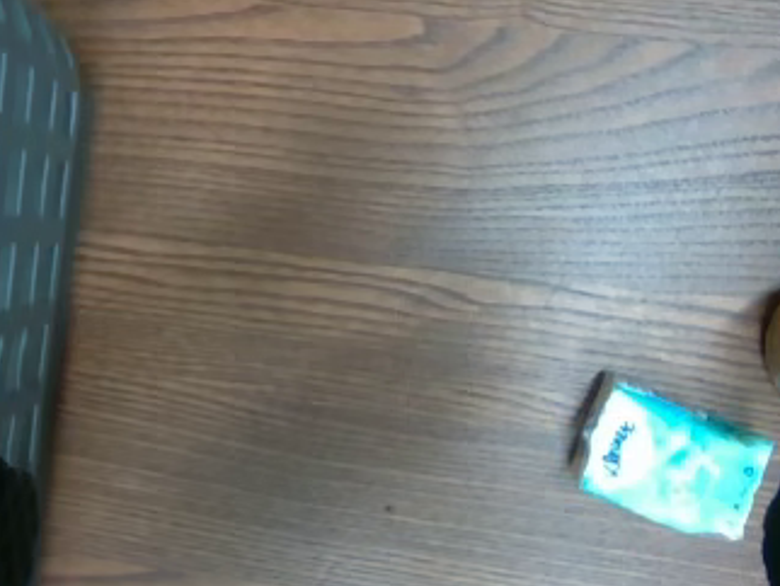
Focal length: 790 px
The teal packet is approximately 2.0 inches in width.
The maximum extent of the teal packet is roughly 3.0 inches.
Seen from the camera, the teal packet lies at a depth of 13.5 inches.
